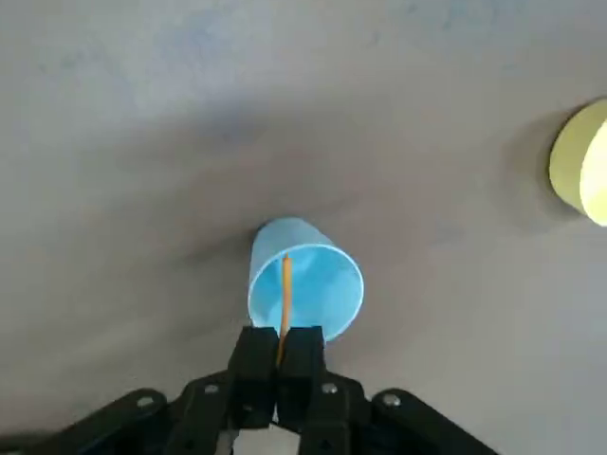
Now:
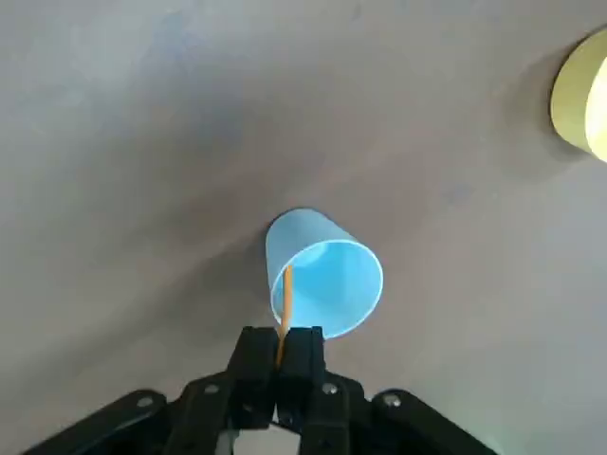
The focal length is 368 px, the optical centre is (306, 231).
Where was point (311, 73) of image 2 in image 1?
[323, 90]
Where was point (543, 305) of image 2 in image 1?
[523, 365]
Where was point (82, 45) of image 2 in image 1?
[115, 25]
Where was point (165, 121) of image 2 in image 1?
[177, 109]
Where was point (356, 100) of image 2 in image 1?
[362, 124]
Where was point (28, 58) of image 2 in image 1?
[62, 27]
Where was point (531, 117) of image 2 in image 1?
[529, 171]
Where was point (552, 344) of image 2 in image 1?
[528, 409]
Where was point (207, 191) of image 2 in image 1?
[204, 182]
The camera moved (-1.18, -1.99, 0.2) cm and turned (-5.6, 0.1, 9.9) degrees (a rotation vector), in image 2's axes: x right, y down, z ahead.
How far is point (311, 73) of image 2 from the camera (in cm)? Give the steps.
Same point in image 1: (323, 90)
Lens distortion: small
Corrected for the turn = (323, 90) rotated by (5.6, -0.1, -9.9) degrees = (294, 46)
Shift in y = 46 − 73 = -27 px
Pixels from centre = 46 − 231 = -185 px
Depth = (focal length × move down − pixels from centre × move ahead) ÷ shift = (368 × (-1.99) − (-185) × 0.2) ÷ (-27) = (-732.32 − (-37)) ÷ (-27) = -695.32 ÷ (-27) = 25.8 cm
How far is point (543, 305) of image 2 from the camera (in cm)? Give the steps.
Same point in image 1: (523, 365)
Lens distortion: small
Corrected for the turn = (523, 365) rotated by (5.6, -0.1, -9.9) degrees = (533, 288)
Shift in y = 288 − 305 = -17 px
Pixels from centre = 288 − 231 = 57 px
Depth = (focal length × move down − pixels from centre × move ahead) ÷ shift = (368 × (-1.99) − 57 × 0.2) ÷ (-17) = (-732.32 − 11.4) ÷ (-17) = -743.72 ÷ (-17) = 43.7 cm
